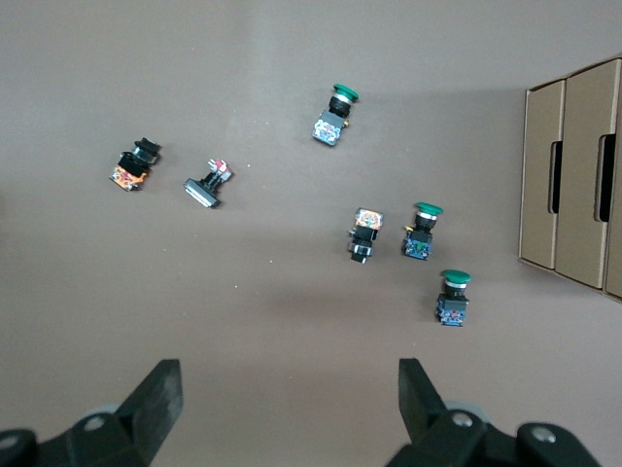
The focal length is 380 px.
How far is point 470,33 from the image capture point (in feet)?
1.686

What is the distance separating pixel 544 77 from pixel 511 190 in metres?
0.161

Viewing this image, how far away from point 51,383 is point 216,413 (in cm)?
27.4

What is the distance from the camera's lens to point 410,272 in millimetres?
567

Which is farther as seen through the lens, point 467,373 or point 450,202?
point 467,373

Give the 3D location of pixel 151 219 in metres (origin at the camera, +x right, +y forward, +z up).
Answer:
(-0.244, 0.562, 0.023)

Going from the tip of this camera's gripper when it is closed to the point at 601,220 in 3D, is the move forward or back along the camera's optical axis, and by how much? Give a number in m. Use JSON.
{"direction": "forward", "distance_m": 0.233}

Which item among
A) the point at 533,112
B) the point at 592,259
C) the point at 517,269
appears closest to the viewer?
the point at 592,259

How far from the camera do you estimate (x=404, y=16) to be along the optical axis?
512mm

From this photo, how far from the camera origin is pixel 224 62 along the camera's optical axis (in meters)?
0.526

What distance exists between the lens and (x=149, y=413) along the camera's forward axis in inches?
4.81

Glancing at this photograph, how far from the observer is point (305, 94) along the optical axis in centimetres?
53.0

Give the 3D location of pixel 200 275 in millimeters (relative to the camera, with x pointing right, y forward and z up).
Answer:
(-172, 574, -62)

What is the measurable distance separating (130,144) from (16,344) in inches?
14.83

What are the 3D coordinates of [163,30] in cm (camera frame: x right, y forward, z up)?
(-21.0, 52.1, 28.6)

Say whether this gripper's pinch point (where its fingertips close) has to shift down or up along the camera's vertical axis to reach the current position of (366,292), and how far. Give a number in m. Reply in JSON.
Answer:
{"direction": "down", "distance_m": 0.027}

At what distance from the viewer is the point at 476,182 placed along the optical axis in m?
0.544

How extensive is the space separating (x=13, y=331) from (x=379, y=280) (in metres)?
0.586

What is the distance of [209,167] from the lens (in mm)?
548

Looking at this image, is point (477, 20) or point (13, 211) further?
point (13, 211)

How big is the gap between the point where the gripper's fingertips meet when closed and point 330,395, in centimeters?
47.9

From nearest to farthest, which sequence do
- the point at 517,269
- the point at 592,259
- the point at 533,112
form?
the point at 592,259 → the point at 533,112 → the point at 517,269

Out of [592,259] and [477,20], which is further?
[477,20]

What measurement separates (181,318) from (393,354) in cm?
33.5

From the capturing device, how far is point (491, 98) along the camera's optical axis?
0.526m

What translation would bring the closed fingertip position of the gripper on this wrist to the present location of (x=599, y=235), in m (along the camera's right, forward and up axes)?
(0.313, 0.230, 0.059)

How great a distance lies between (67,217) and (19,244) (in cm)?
8.9
